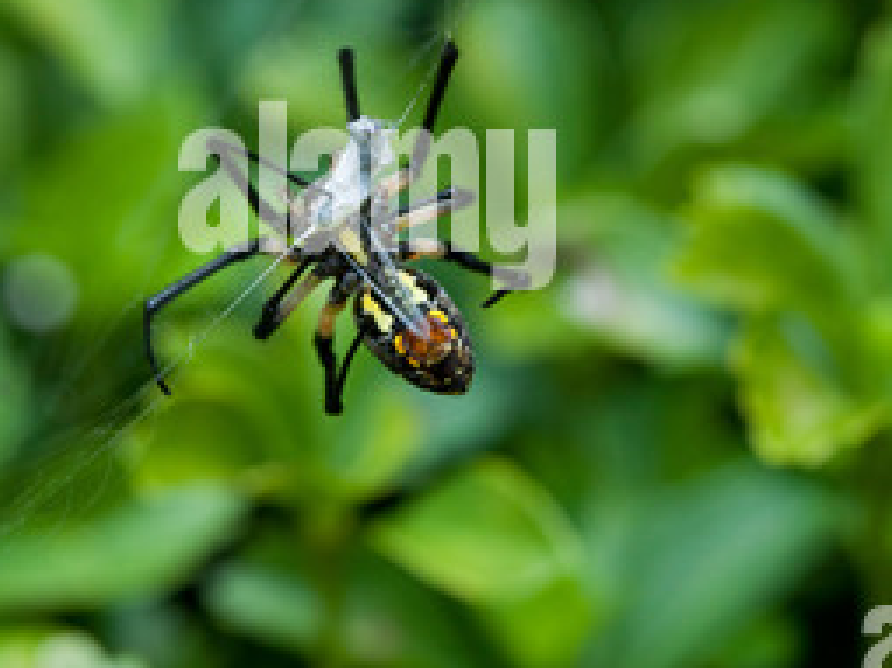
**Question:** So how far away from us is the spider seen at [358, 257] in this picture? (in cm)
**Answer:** 41.1

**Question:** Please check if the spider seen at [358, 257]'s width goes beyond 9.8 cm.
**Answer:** no

